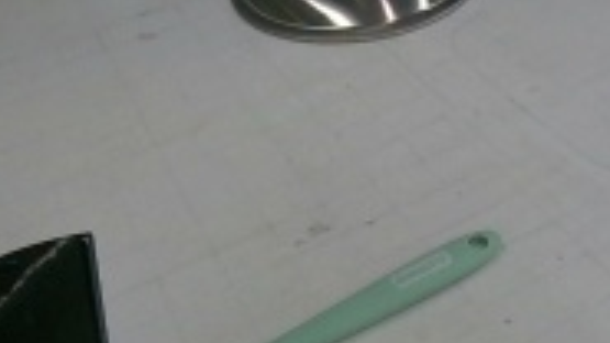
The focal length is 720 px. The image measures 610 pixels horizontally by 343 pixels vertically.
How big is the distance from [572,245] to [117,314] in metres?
0.17

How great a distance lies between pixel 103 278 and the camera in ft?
0.93

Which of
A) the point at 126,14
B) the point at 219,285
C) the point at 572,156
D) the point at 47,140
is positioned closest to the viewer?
the point at 219,285

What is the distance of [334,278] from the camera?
26.3 centimetres

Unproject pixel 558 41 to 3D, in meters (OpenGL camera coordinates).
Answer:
(0.127, 0.065, -0.353)

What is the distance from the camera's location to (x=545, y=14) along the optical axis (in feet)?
1.22

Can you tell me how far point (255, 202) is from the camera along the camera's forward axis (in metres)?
0.30

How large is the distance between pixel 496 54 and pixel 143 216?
18.5 centimetres

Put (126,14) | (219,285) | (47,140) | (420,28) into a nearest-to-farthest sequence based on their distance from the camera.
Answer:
(219,285), (47,140), (420,28), (126,14)

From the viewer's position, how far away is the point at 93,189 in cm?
32.3

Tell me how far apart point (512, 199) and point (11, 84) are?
0.27 meters

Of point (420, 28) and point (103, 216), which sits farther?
point (420, 28)

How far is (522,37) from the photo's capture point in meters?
0.36

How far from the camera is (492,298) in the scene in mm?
244

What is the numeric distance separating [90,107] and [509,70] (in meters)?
0.21

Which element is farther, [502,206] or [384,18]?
[384,18]

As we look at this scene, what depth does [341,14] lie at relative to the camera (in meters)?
0.39

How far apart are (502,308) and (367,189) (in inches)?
3.14

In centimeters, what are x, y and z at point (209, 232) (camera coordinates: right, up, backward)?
(-3.8, -2.5, -29.1)

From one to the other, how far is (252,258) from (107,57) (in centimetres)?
18.1

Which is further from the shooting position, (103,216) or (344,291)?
(103,216)

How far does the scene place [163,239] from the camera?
29.2 centimetres

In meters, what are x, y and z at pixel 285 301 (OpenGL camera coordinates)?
(-0.007, -0.047, -0.259)
